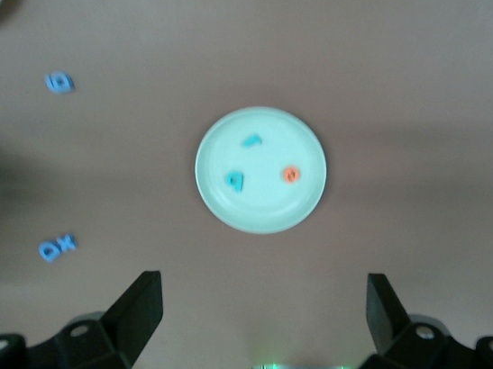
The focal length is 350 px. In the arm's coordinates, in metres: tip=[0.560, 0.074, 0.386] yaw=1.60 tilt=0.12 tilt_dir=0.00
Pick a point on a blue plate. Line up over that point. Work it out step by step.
Blue plate: pixel (261, 162)
Where the gripper would land: (281, 133)
Offset right in the picture ≈ -0.032 m
Offset up in the picture ≈ -0.046 m
Picture right, in the arm's axes = (cos(yaw), sin(yaw)) = (cos(1.60), sin(1.60)) = (-0.029, 1.000)
Picture up, in the arm's axes = (-sin(yaw), cos(yaw)) = (-1.000, -0.029)
Move = offset right * picture right + offset up * picture up = -0.032 * (-0.029, 1.000) + (-0.046) * (-1.000, -0.029) = (0.047, -0.031) m
Goal = tip + move = (0.560, 0.074) + (0.047, -0.031) = (0.607, 0.043) m
Distance to move = sqrt(0.047^2 + (-0.031)^2) = 0.056 m
Lined up before the move (within 0.02 m)? 0.056 >= 0.02, so no
